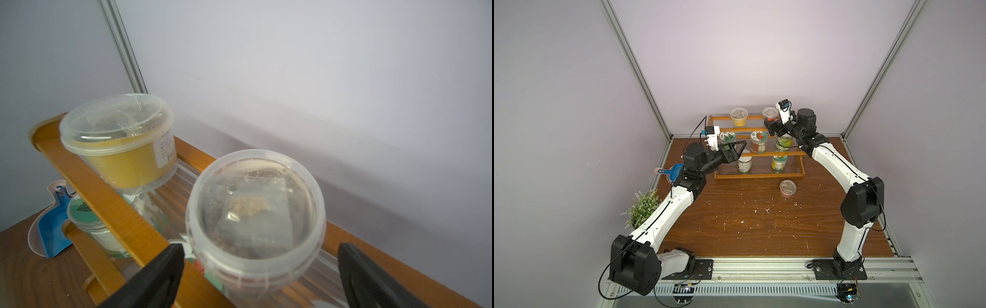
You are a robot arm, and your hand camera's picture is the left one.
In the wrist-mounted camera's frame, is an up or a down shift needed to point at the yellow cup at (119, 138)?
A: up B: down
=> A: up
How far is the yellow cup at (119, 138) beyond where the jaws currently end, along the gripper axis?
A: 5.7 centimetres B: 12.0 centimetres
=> A: 5.7 centimetres
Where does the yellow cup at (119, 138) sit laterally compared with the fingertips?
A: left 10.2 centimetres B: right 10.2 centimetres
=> A: left 10.2 centimetres
